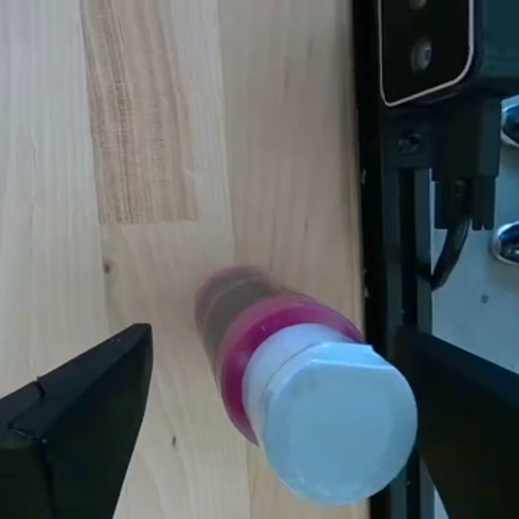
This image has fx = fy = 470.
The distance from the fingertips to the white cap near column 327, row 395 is 1.3 in.
